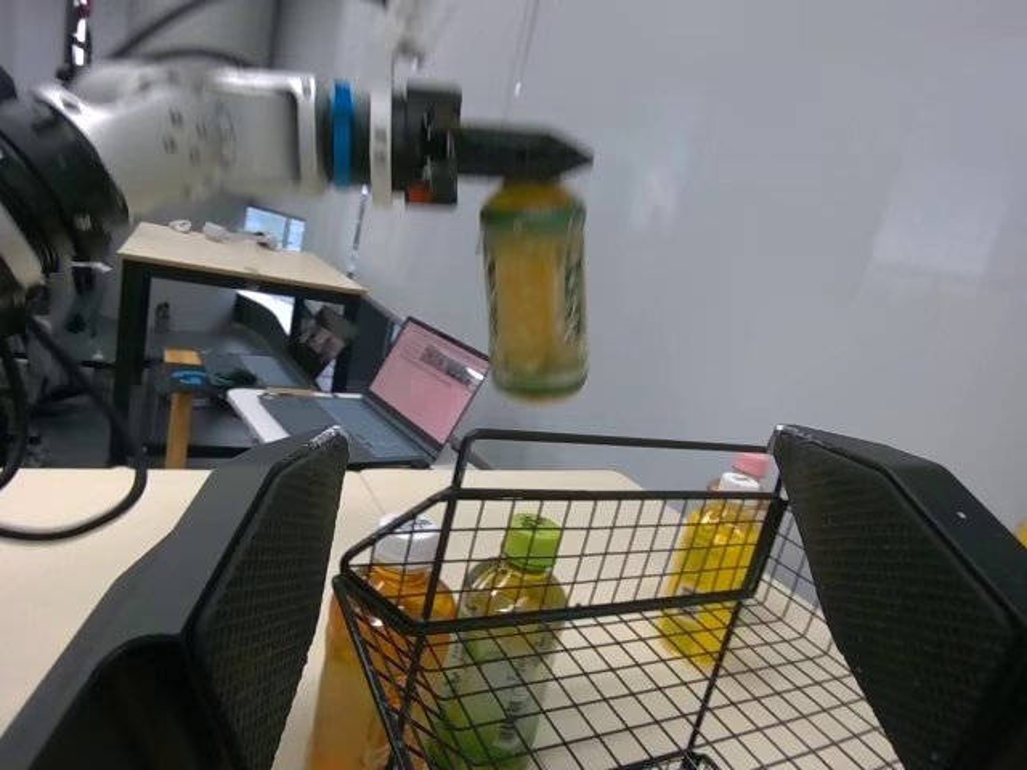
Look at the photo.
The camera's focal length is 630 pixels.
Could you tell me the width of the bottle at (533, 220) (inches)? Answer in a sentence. The span of the bottle at (533, 220) from edge to edge is 2.0 inches.
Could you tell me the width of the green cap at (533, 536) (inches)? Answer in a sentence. The span of the green cap at (533, 536) from edge to edge is 1.1 inches.
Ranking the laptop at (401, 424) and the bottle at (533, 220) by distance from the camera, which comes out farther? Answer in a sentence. As for the laptop at (401, 424) and the bottle at (533, 220), the farther away is the laptop.
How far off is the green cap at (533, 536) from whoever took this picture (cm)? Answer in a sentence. The green cap at (533, 536) appears at a camera distance of 31.0 centimetres.
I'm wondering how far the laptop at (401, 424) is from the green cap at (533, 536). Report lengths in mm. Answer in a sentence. The straight-line distance between the green cap at (533, 536) and the laptop at (401, 424) is 821 millimetres.
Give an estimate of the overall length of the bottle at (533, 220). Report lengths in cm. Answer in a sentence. The object referred to as the bottle at (533, 220) is roughly 11.1 centimetres long.
